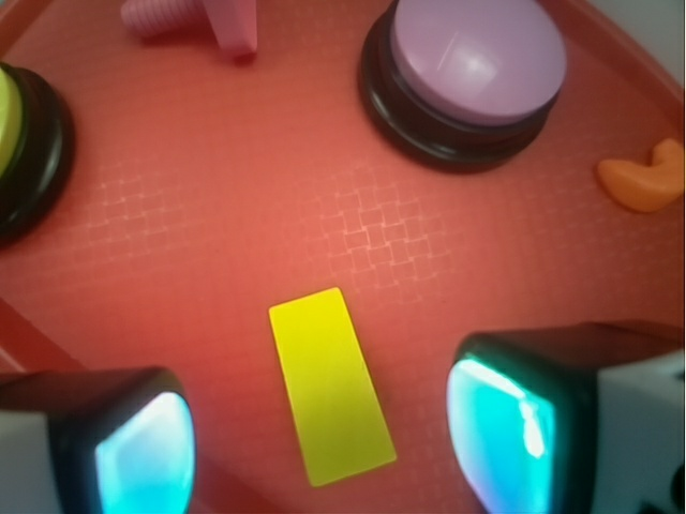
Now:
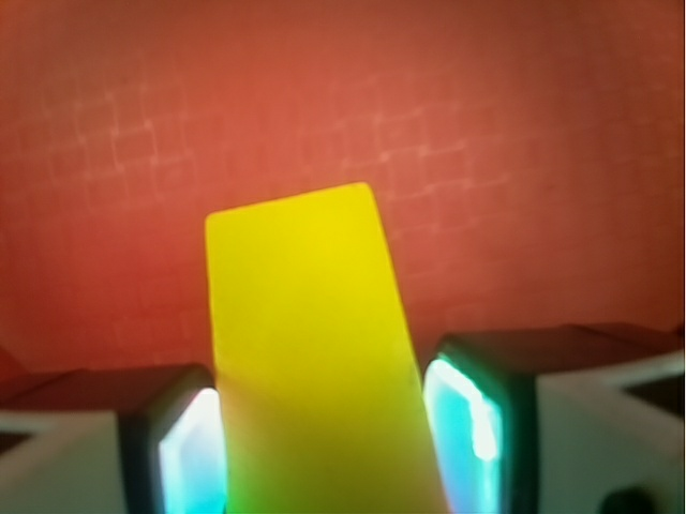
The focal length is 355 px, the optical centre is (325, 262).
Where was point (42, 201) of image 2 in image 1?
[167, 317]
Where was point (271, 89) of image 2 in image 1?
[298, 256]
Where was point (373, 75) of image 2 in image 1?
[350, 247]
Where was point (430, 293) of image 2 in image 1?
[385, 360]
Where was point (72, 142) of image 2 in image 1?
[186, 284]
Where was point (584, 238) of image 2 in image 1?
[465, 326]
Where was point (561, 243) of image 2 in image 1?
[452, 330]
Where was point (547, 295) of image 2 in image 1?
[447, 358]
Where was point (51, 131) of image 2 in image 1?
[172, 276]
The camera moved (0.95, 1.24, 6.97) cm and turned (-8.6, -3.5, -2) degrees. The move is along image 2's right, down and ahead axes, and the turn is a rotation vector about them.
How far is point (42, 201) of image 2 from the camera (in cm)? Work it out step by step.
Match in image 1: (167, 317)
Lens distortion: too large to triangulate
Estimated depth ≈ 7.7 cm
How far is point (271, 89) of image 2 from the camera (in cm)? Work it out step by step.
Match in image 1: (298, 256)
Lens distortion: small
With the camera's turn undone = (298, 256) rotated by (8.6, 3.5, 2) degrees = (321, 202)
Disparity in y = 202 - 89 = 113 px
Pixels from centre = 202 - 262 = -60 px
Depth = (focal length × move down - pixels from centre × move ahead) / disparity = (355 × 1.24 - (-60) × 6.97) / 113 = (440.2 - (-418.2)) / 113 = 858.4 / 113 = 7.6 cm
